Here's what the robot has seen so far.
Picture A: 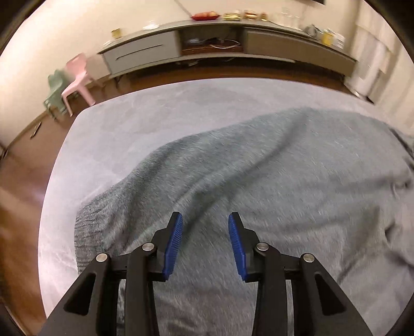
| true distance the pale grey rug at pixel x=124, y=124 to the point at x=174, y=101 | 9 centimetres |
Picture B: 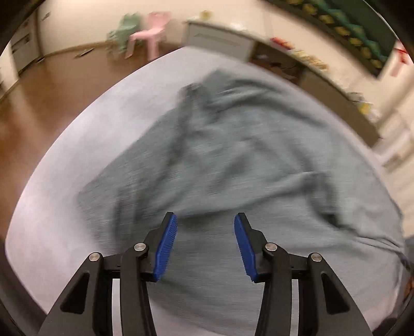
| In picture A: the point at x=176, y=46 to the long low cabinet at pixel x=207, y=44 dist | 28 centimetres |
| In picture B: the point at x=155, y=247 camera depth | 7 centimetres |
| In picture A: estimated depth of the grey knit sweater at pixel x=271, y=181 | 17 centimetres |
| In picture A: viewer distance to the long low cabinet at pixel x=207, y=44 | 100 centimetres |
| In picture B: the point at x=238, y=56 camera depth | 113 centimetres |
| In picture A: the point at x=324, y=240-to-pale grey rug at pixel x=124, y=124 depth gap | 11 centimetres |
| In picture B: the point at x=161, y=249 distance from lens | 7 centimetres |
